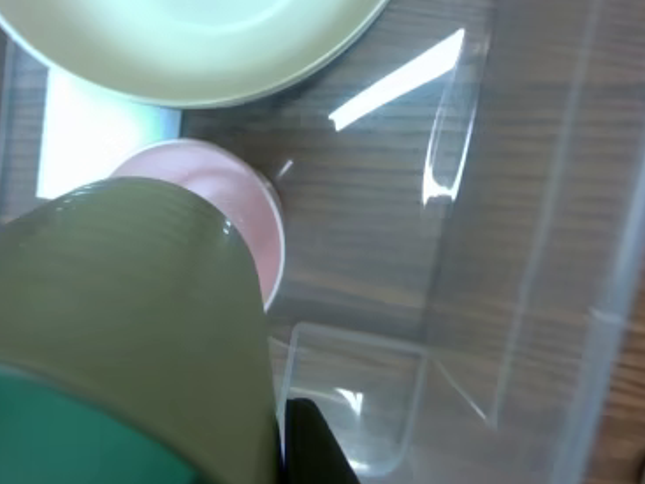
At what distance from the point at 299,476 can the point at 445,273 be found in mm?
241

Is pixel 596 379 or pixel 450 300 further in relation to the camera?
pixel 450 300

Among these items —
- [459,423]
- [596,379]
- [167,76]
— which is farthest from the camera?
[459,423]

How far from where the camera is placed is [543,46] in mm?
283

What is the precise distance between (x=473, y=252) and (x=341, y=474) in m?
0.24

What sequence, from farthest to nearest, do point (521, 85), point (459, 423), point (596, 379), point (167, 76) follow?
point (459, 423)
point (521, 85)
point (167, 76)
point (596, 379)

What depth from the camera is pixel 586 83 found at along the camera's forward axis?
287 mm

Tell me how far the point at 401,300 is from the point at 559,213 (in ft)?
0.28

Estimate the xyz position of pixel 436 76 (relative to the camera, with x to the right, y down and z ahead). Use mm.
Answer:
(55, -81, 283)

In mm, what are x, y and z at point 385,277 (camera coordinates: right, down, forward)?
(32, 18, 300)

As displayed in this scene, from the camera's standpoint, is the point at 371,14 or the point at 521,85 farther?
the point at 521,85

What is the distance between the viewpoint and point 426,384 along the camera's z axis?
0.31 m

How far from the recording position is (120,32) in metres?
0.23

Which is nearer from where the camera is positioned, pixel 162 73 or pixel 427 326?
pixel 162 73

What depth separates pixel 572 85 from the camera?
28.6cm

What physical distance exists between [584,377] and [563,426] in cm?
1.6

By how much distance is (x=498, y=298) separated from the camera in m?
0.30

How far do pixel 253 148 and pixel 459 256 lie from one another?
0.12 meters

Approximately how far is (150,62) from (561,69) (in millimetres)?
195

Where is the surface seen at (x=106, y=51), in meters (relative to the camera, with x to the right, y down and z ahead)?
(-0.084, -0.074, 0.211)

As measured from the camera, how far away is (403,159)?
289 millimetres

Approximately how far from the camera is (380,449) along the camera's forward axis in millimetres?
317

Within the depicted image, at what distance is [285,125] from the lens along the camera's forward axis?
286mm
